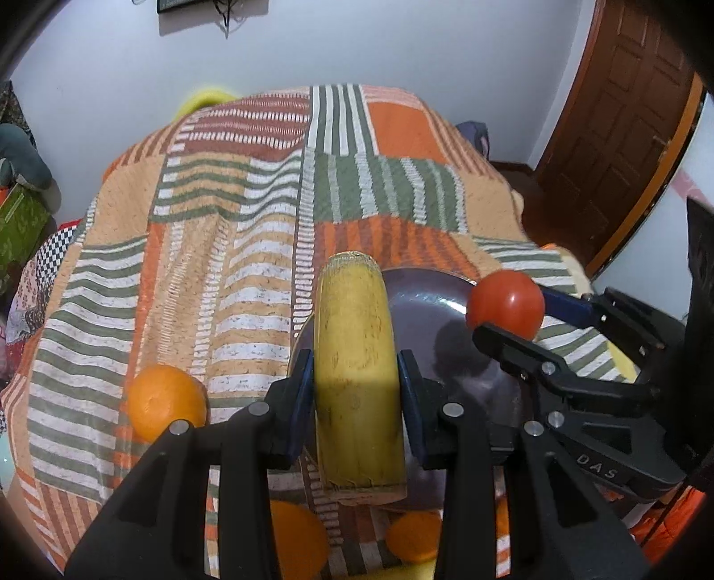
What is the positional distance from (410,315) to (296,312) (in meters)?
0.094

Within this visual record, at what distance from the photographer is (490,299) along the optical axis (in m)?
0.137

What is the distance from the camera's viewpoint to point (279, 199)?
271 mm

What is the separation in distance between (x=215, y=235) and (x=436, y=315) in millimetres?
227

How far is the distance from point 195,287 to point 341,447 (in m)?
0.210

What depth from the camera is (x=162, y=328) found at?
192 mm

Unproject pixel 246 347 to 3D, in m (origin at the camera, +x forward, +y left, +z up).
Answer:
(0.190, 0.084, -0.044)

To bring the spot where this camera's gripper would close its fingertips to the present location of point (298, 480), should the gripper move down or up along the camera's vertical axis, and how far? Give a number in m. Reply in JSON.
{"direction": "down", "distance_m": 0.094}

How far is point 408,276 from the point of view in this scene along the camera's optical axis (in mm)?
234

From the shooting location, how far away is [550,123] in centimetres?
134.1

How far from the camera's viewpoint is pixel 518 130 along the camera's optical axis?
4.614ft

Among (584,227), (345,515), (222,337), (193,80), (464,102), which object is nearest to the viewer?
(345,515)

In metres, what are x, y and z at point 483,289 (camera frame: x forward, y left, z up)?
(0.142, -0.070, -0.001)

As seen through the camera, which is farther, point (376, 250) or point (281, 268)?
point (376, 250)

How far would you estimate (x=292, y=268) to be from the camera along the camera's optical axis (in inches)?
9.68

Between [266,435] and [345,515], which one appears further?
[345,515]

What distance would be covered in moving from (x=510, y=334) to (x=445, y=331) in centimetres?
9.5

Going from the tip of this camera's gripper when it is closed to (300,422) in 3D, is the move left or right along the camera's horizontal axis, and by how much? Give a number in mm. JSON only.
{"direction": "left", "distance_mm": 19}

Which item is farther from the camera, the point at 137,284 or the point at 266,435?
the point at 137,284

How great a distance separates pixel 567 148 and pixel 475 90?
85.5cm

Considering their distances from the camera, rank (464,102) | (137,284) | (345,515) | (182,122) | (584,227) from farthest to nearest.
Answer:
1. (584,227)
2. (464,102)
3. (182,122)
4. (137,284)
5. (345,515)

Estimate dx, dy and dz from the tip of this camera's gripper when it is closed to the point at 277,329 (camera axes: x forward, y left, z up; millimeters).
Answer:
(78, 63, 2)

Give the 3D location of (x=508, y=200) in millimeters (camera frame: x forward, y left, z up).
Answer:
(387, -248, 144)

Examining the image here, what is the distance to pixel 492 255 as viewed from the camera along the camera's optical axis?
0.290 m

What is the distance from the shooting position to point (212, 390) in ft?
0.578

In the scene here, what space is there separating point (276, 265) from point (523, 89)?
1.843 m

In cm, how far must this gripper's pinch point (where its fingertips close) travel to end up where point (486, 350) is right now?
6.8
